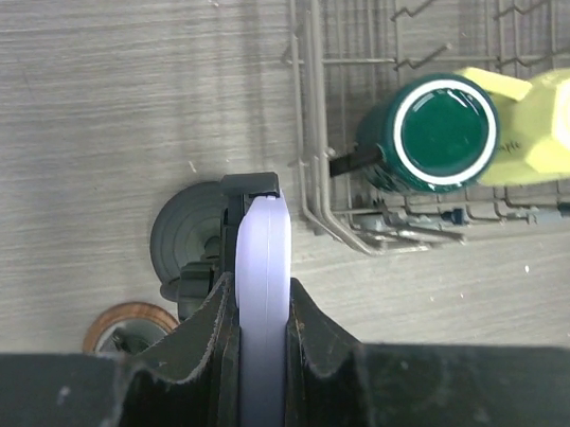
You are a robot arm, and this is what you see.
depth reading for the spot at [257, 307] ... 10cm
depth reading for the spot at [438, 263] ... 43cm
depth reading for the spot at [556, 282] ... 46cm
